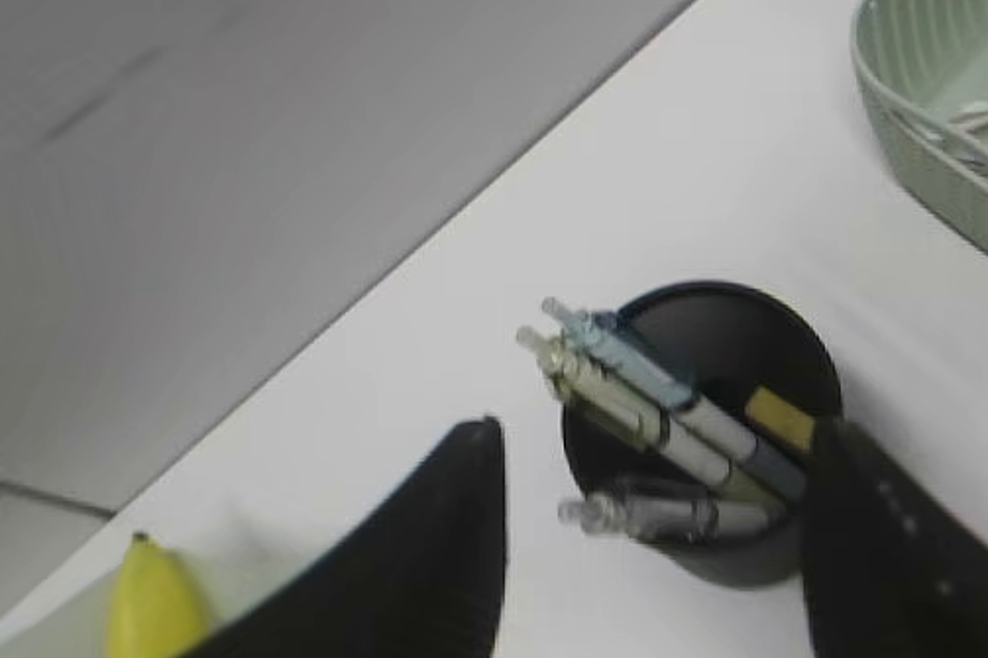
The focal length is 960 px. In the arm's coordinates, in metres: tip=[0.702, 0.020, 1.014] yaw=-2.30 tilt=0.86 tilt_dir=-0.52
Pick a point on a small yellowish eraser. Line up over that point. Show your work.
Small yellowish eraser: at (770, 411)
Spot straight below the gripper: (803, 651)
Gap right in the picture ≈ -0.002 m
Gap up in the picture ≈ 0.070 m
Picture right, in the arm's axes = (cos(yaw), sin(yaw)) = (cos(-2.30), sin(-2.30)) = (-0.666, -0.746)
Picture up, in the arm's axes = (-sin(yaw), cos(yaw)) = (0.746, -0.666)
Move = gap right × picture right + gap up × picture up = -0.002 × (-0.666, -0.746) + 0.070 × (0.746, -0.666) = (0.054, -0.045) m
New position = tip + move = (0.702, 0.020) + (0.054, -0.045) = (0.756, -0.025) m
Length of the move = √(0.054² + (-0.045)²) = 0.070 m
Lined up already (within 0.02 m)? 0.070 ≥ 0.02, so no
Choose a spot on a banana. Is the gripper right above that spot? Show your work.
Banana: at (160, 613)
Spot straight below the gripper: (803, 651)
Gap right in the picture ≈ -0.210 m
Gap up in the picture ≈ 0.008 m
Picture right, in the arm's axes = (cos(yaw), sin(yaw)) = (cos(-2.30), sin(-2.30)) = (-0.666, -0.746)
Picture up, in the arm's axes = (-sin(yaw), cos(yaw)) = (0.746, -0.666)
Move = gap right × picture right + gap up × picture up = -0.210 × (-0.666, -0.746) + 0.008 × (0.746, -0.666) = (0.146, 0.151) m
New position = tip + move = (0.702, 0.020) + (0.146, 0.151) = (0.848, 0.171) m
Length of the move = √(0.146² + 0.151²) = 0.210 m
Lined up (within 0.02 m)? 0.210 ≥ 0.02, so no
